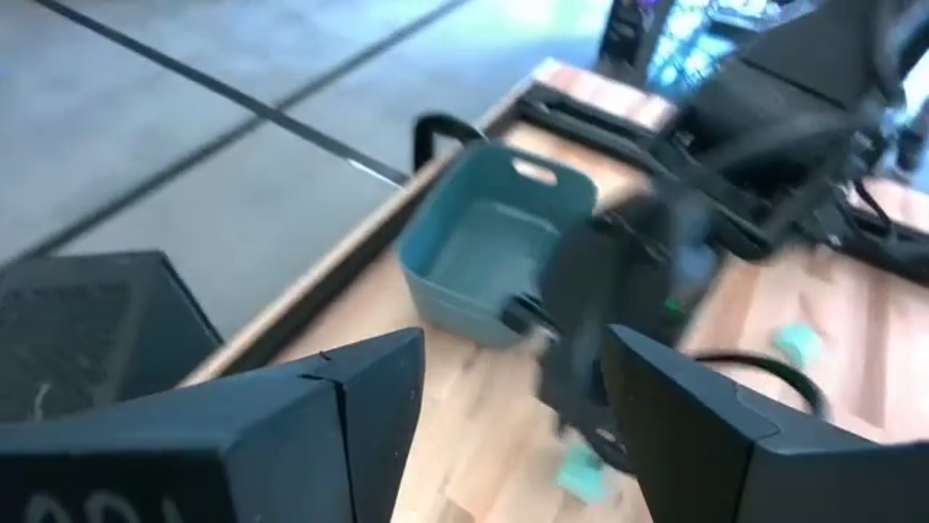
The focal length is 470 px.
The gripper's remaining advance to be level with the teal bin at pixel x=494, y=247 is 0.400 m.
